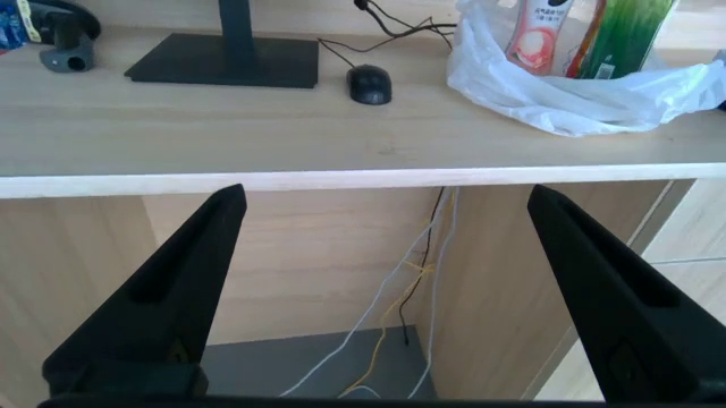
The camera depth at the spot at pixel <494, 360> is 0.804 m.
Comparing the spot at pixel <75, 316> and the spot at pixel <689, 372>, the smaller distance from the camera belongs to the spot at pixel <689, 372>.
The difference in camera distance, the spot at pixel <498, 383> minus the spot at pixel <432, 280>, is -0.300 m.
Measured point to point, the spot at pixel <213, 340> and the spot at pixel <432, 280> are 0.725 m apart.
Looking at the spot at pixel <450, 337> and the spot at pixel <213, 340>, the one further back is the spot at pixel <213, 340>.
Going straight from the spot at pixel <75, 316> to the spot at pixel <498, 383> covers 0.804 m.
